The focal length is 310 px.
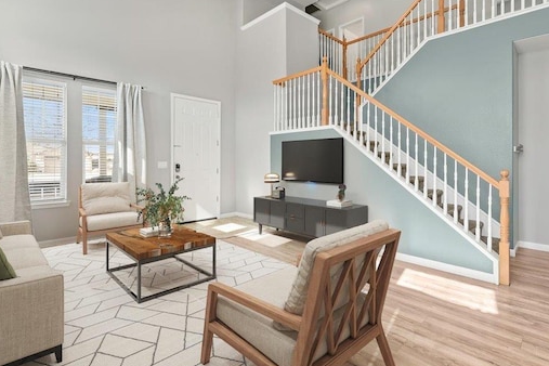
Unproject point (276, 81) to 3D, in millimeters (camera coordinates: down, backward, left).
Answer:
(-1934, -5773, -61)

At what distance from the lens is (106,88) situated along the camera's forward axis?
5.28m

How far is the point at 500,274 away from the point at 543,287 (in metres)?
0.38

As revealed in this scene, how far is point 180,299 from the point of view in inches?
114

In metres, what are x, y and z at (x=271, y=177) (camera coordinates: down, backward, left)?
(-0.11, -5.37, 0.04)

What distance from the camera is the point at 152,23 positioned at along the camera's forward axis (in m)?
5.66

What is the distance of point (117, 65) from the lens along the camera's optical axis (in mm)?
5344

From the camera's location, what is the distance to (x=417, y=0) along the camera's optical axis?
14.4 feet

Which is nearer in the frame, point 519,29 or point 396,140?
point 519,29

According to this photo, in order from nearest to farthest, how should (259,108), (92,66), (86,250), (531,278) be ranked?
(531,278) < (86,250) < (92,66) < (259,108)

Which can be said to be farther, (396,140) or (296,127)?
(296,127)

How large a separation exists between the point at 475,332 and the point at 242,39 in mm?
6594

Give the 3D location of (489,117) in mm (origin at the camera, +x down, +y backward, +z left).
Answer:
(-863, -3774, -2837)

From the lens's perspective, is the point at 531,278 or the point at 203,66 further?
the point at 203,66

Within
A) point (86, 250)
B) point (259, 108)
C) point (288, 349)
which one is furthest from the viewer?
point (259, 108)

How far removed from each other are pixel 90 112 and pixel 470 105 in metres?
5.79

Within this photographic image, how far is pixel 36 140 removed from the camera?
187 inches

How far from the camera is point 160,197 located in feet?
11.2

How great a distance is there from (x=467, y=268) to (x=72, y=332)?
3615 mm

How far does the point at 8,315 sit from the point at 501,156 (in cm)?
488

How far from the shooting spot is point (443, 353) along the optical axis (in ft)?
6.37

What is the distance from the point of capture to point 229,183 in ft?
22.6

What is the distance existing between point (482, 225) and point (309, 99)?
327 centimetres
